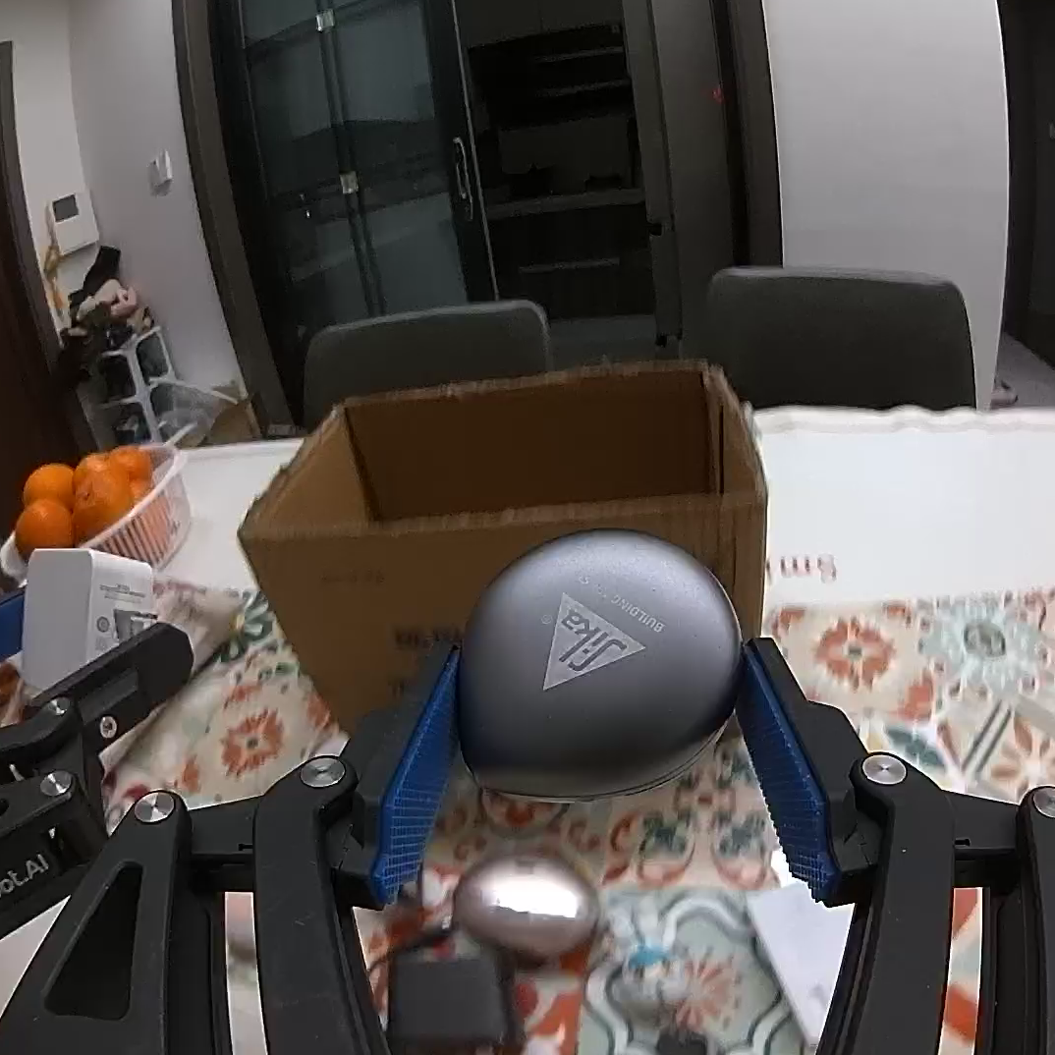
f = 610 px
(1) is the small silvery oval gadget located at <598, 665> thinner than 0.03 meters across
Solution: No
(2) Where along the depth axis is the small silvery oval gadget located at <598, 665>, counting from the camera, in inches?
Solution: ~4.0 inches
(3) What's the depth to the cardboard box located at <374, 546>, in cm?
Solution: ~22.6 centimeters
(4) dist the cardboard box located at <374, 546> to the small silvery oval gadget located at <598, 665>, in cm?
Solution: ~15.2 centimeters
